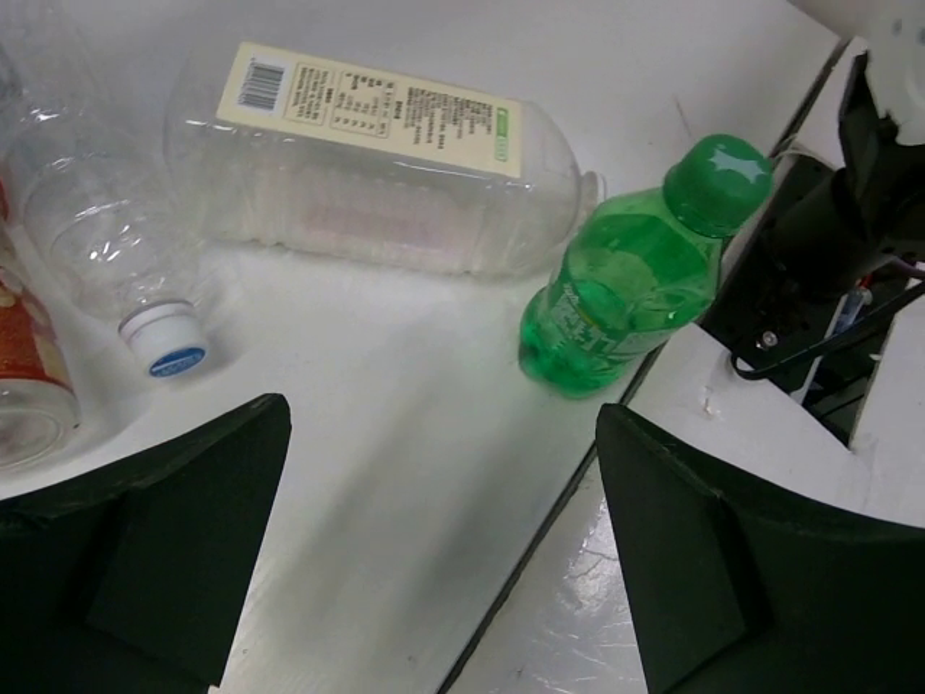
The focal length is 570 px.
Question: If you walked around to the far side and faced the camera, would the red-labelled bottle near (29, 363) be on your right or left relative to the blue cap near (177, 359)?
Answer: right

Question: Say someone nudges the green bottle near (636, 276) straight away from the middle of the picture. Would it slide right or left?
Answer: right

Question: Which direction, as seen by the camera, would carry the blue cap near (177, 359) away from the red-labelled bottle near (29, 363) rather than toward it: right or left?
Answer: right

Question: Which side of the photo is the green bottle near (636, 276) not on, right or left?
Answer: left

